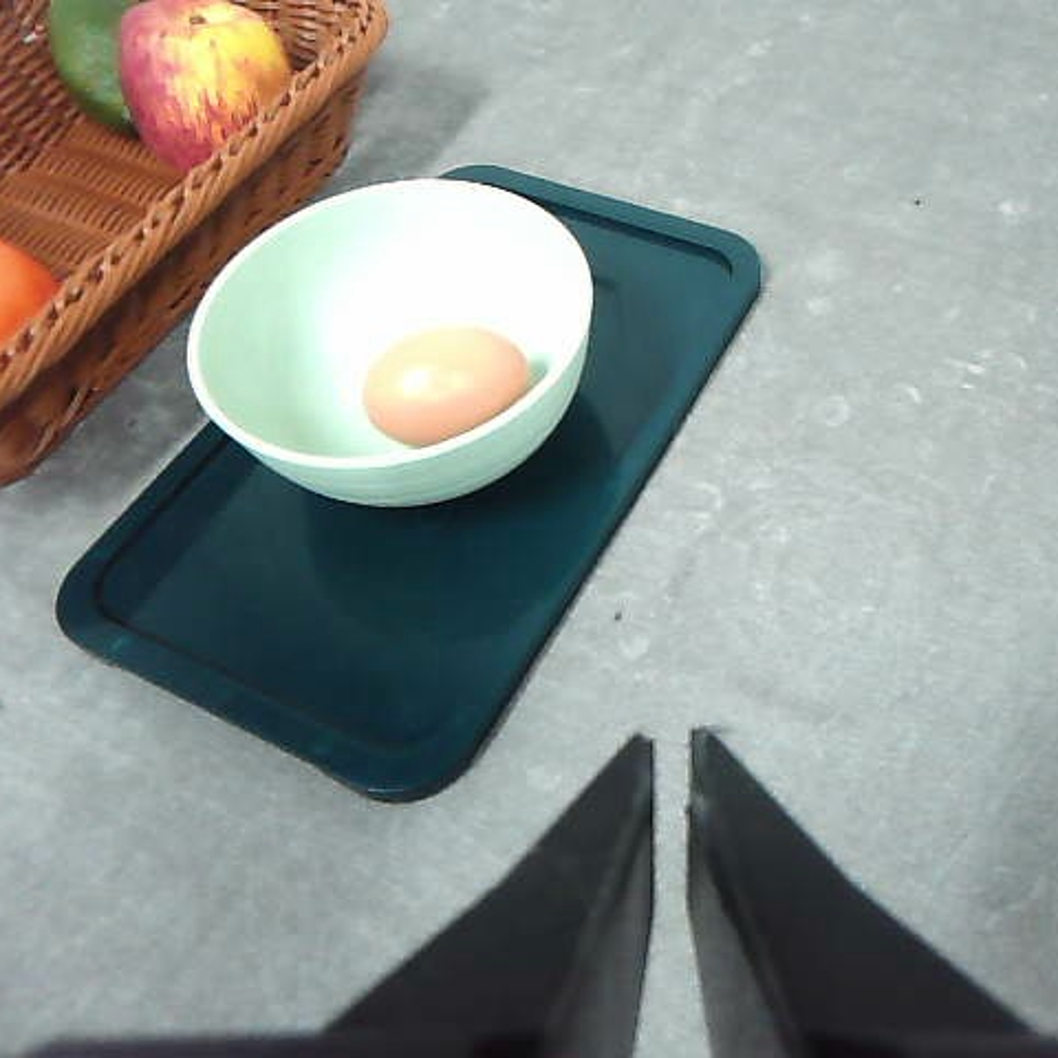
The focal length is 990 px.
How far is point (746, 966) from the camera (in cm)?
8.0
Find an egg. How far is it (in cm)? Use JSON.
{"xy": [441, 380], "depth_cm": 34.6}
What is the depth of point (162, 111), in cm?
40.8
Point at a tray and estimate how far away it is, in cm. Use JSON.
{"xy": [369, 638], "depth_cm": 33.3}
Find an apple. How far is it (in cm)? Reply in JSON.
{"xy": [201, 65], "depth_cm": 40.4}
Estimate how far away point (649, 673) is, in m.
0.325
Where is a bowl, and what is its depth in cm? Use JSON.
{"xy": [373, 265], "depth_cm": 37.2}
